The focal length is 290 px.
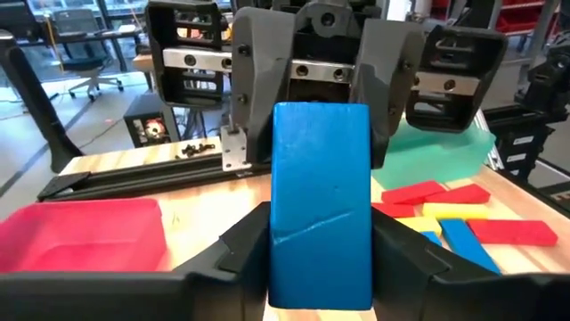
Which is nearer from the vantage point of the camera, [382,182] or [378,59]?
[378,59]

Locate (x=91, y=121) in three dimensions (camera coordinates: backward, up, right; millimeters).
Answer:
(-2748, 401, -1888)

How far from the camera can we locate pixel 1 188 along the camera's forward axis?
199.2 centimetres

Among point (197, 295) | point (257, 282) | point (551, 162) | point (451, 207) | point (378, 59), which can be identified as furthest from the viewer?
point (551, 162)

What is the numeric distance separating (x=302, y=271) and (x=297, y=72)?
0.111 m

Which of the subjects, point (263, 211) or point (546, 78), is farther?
point (546, 78)

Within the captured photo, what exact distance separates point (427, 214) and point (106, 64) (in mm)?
3987

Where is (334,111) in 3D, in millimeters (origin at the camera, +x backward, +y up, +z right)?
(-88, 16, 14)

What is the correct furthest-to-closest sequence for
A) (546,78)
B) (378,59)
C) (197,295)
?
1. (546,78)
2. (378,59)
3. (197,295)

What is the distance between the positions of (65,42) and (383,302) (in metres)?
3.993

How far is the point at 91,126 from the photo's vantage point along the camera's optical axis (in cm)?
266.2

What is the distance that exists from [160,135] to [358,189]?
6.003 feet

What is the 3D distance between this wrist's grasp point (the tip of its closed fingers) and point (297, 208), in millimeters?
28

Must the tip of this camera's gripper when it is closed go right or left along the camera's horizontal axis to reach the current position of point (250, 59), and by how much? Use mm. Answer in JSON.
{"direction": "left", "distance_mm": 28}

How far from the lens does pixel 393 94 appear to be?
0.146 metres

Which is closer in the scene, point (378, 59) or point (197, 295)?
point (197, 295)

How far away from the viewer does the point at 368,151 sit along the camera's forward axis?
0.086m

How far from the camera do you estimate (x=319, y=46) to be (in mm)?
156

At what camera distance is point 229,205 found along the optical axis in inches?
17.69

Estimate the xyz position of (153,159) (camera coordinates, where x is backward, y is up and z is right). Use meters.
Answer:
(-0.582, 0.009, -0.271)

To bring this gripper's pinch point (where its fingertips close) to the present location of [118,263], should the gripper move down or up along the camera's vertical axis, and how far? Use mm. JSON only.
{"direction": "down", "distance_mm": 107}

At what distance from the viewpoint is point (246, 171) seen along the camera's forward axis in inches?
19.91

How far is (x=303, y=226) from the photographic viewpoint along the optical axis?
0.271 feet

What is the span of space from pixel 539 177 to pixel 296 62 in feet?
6.698

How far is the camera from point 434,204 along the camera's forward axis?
1.260ft

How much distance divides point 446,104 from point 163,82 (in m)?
0.170

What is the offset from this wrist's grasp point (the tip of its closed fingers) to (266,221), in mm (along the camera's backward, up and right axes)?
(25, 2, -16)
